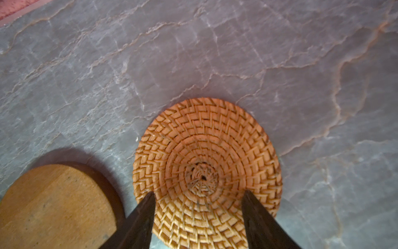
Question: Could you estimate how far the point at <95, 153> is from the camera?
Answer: approx. 118 millimetres

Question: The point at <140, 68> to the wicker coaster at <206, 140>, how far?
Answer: approx. 78 millimetres

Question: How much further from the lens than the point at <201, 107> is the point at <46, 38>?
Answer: approx. 26 millimetres

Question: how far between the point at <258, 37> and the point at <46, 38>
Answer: approx. 188 millimetres

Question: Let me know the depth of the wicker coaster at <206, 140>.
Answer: approx. 101 millimetres

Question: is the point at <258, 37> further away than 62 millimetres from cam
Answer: yes

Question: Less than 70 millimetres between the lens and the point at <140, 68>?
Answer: no

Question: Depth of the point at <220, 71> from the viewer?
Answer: approx. 109 millimetres

